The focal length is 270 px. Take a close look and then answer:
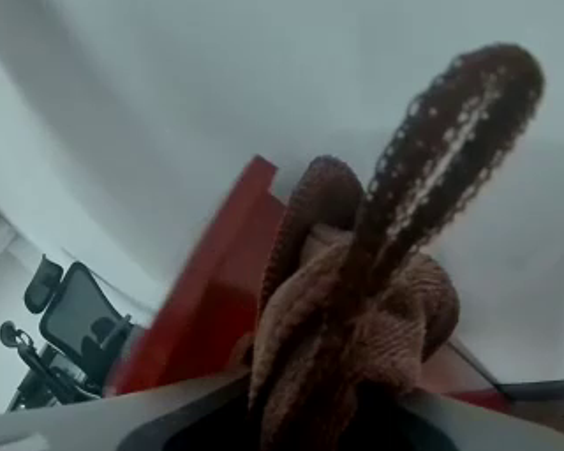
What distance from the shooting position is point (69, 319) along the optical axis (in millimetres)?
1037

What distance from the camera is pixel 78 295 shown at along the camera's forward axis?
1049 mm

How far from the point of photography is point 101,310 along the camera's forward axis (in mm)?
1061

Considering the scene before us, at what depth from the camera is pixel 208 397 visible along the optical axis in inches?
2.68

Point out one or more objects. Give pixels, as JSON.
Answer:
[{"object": "brown cloth", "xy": [355, 312]}]
